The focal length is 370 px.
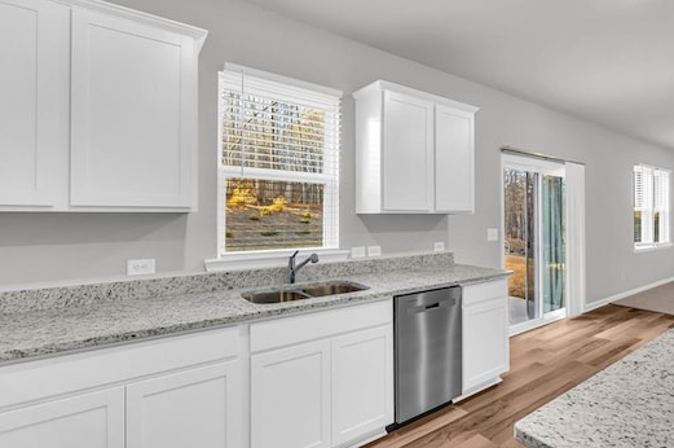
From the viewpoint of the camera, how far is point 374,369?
7.49 feet

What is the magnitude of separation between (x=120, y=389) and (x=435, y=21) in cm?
286

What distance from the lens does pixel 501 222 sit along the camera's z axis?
409 cm

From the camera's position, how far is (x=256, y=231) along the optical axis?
2592 mm

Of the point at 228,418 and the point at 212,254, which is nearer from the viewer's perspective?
the point at 228,418

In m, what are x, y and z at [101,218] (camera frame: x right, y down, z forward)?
(-1.27, -0.03, 2.04)

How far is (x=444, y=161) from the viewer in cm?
312

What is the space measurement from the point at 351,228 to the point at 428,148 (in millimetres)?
924

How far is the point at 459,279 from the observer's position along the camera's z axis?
2706 millimetres

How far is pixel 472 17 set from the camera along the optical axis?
255cm

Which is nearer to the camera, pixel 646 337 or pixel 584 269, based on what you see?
pixel 646 337

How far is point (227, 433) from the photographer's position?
5.90 ft

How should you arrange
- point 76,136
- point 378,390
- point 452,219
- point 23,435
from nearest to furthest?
point 23,435 < point 76,136 < point 378,390 < point 452,219

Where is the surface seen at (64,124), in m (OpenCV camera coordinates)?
(-1.23, -0.45, 1.70)

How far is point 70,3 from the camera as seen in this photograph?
1683 mm

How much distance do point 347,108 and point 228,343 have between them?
77.5 inches

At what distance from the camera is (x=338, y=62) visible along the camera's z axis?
288 centimetres

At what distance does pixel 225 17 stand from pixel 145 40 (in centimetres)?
73

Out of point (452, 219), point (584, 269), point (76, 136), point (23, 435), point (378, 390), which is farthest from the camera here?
point (584, 269)

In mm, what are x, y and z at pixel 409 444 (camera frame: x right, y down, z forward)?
(450, 1355, 2321)

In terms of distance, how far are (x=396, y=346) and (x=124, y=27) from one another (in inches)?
90.7

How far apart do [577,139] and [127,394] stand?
19.2 feet

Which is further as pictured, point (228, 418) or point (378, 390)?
point (378, 390)
